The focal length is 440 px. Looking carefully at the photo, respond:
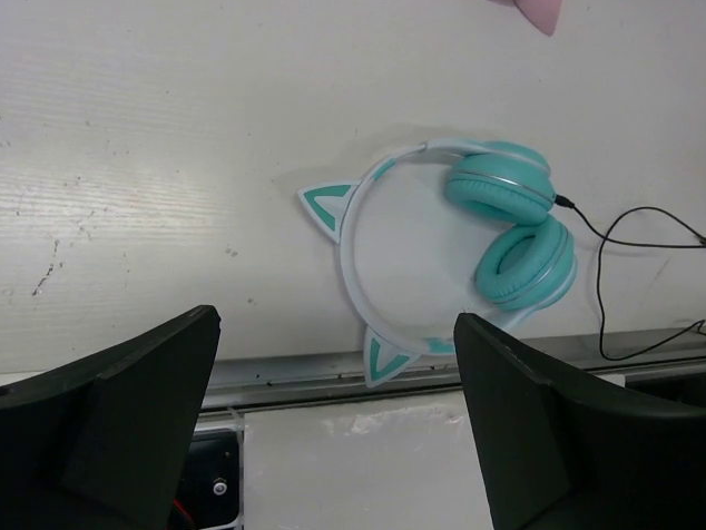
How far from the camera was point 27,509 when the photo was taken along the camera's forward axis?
67mm

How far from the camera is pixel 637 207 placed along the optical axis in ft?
1.577

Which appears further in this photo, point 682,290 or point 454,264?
point 682,290

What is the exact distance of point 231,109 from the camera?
0.334 metres

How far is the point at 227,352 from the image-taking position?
1.113 feet

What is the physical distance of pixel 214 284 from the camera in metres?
0.334

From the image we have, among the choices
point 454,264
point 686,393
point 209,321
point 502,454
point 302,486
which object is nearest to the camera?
point 502,454

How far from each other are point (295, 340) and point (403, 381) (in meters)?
0.110

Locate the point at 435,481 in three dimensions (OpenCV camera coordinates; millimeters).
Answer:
(77, 200, 400)

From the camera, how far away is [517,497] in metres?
0.092

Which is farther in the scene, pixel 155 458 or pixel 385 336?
pixel 385 336

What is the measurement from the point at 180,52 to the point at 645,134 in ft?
1.568

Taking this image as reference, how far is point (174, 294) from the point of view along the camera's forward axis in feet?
1.065

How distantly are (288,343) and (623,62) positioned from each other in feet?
1.495

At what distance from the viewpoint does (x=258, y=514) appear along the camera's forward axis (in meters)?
0.345

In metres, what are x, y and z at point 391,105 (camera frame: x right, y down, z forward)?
(0.033, -0.138, 0.378)

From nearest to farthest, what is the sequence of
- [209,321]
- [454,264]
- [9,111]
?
1. [209,321]
2. [9,111]
3. [454,264]

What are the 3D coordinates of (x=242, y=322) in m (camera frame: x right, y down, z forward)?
(-0.087, 0.045, 0.342)

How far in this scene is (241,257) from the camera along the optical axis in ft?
1.116

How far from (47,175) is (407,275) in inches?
11.08

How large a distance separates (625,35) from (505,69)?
166mm

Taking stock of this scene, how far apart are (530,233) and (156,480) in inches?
13.68
